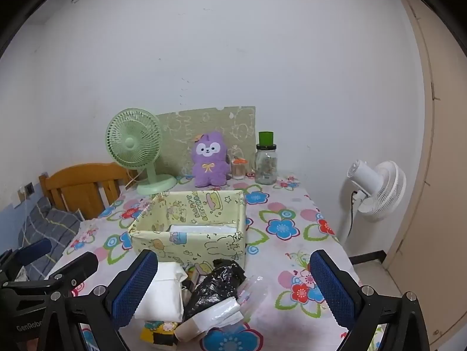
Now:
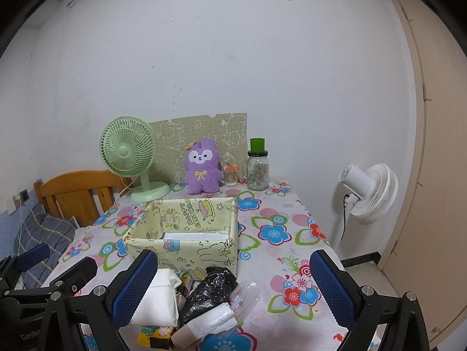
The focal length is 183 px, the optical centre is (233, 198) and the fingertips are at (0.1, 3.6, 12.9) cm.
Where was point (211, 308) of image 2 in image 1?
[217, 302]
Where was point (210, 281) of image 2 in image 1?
[217, 274]
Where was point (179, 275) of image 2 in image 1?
[185, 269]
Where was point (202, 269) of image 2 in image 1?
[209, 262]
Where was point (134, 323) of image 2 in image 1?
[137, 318]
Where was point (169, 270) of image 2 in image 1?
[175, 264]
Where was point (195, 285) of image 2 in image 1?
[201, 279]
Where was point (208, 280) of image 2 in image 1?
[215, 273]
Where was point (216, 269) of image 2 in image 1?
[223, 261]
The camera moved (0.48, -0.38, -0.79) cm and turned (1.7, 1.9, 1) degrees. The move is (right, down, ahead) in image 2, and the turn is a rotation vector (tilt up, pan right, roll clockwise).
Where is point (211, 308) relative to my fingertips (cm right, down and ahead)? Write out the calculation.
In image 1: (217, 302)
Lens distortion: too large to triangulate
Estimated depth ≈ 22.9 cm
Right of the camera ≈ -3.2 cm
Down from the camera ≈ 15.8 cm
From the fingertips = (right, down, depth) - fingertips = (-3.2, 15.8, 22.9) - (0.1, 3.6, 12.9) = (-3.3, 12.2, 10.0) cm
Would the fingertips close on that exact spot? no
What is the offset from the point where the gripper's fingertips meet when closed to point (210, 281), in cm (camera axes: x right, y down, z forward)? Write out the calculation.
In image 1: (217, 274)
Lens distortion: small
With the camera's turn undone = (217, 274) rotated by (-1.7, -1.9, -1) degrees = (212, 281)
Parallax in x = 212 - 210 = 2 px, too small to triangulate
Estimated depth ≈ 25.6 cm
Right of the camera ≈ -3.6 cm
Down from the camera ≈ 12.5 cm
From the fingertips = (right, down, depth) - fingertips = (-3.6, 12.5, 25.6) - (0.1, 3.6, 12.9) = (-3.7, 8.9, 12.7) cm
Would the fingertips close on that exact spot? no
